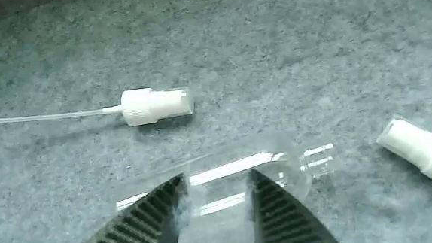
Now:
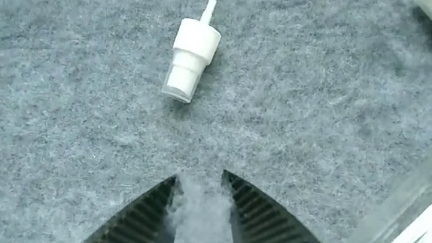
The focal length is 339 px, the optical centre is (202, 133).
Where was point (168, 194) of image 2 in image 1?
on the gripper
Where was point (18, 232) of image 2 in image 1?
out of view
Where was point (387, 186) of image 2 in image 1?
out of view
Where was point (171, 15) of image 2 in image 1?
hidden
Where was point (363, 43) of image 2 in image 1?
[343, 196]
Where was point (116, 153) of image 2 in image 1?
out of view
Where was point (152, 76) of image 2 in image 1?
out of view
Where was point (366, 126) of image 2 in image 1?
out of view
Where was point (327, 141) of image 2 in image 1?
out of view
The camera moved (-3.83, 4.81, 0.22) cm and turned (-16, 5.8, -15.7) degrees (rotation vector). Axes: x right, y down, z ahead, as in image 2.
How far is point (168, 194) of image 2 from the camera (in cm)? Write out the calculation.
Same point in image 1: it moves with the camera, so can't triangulate
Depth ≈ 12.5 cm
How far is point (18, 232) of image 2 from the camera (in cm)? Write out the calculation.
Same point in image 1: out of view, so can't triangulate
Depth ≈ 19.7 cm
